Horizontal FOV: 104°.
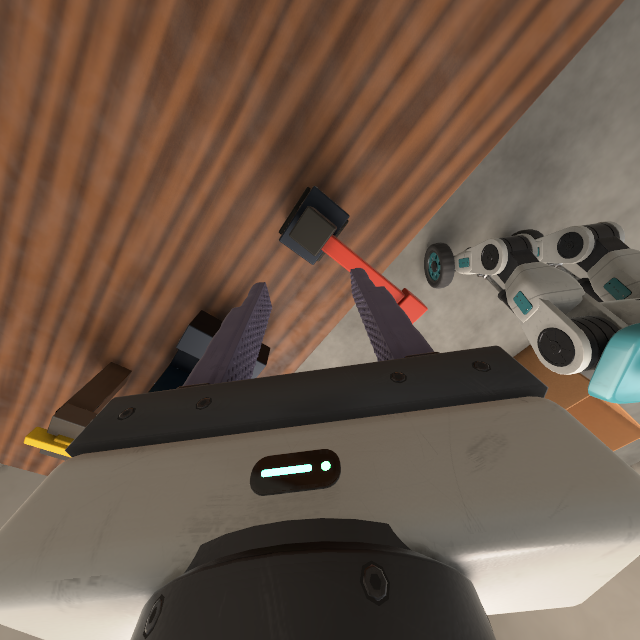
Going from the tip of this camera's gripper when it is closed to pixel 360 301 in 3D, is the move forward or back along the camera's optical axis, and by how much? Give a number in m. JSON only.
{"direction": "back", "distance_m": 0.039}

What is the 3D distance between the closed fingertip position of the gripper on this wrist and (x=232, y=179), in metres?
0.240

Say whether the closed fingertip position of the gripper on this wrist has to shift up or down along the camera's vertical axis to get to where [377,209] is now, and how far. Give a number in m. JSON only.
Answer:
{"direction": "up", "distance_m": 0.137}

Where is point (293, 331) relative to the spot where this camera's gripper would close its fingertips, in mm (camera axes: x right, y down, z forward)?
(-41, 48, 253)

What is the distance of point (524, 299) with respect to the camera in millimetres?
685

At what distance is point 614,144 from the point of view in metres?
1.035

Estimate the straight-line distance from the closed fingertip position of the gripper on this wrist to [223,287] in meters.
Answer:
0.258

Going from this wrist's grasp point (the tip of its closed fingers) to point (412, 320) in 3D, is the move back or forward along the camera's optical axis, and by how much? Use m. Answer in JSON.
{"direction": "forward", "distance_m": 0.067}

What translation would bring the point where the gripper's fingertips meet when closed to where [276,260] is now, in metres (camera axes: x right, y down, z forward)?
(-0.061, -0.069, 0.188)

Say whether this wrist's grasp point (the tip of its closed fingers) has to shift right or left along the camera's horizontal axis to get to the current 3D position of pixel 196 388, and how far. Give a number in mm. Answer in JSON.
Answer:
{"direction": "left", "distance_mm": 32}

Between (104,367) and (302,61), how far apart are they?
59.5 centimetres

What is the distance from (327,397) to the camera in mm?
69

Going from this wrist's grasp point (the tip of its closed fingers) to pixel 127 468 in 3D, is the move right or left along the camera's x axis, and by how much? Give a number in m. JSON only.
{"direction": "left", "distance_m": 0.037}

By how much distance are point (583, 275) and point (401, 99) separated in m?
1.657

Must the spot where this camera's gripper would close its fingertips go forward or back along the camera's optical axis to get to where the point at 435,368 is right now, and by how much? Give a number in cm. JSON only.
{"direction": "back", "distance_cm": 13.3}

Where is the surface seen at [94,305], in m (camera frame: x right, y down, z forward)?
(-0.384, -0.025, 0.419)

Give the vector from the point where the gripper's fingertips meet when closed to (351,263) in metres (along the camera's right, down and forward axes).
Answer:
(0.042, -0.034, 0.054)

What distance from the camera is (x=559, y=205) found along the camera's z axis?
1143mm

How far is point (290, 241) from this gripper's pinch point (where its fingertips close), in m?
0.102
